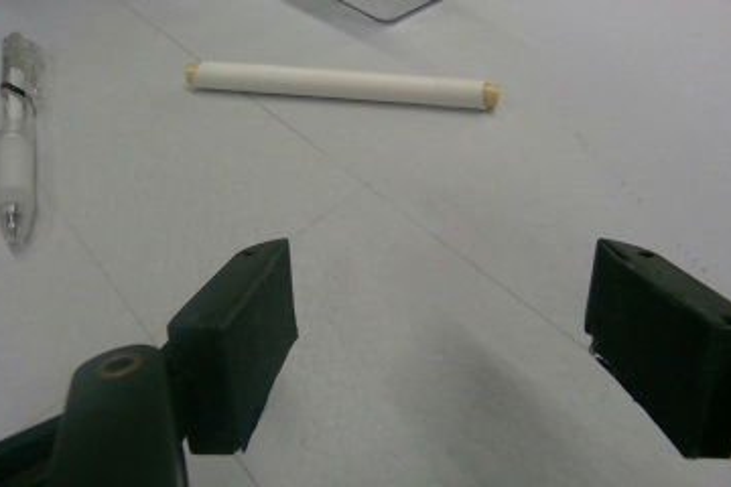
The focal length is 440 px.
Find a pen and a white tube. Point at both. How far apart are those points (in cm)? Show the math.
Pen: pixel (21, 51), depth ≈ 22.2 cm
White tube: pixel (256, 78), depth ≈ 20.4 cm
Difference across the image ≈ 12.7 cm
Depth difference = 22.2 − 20.4 = 1.8 cm
Straight-line distance = √(difference across the image² + depth difference²) = √(12.7² + 1.8²) = 12.8 cm
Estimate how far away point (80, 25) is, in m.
0.25
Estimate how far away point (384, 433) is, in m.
0.12
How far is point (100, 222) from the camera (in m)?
0.17
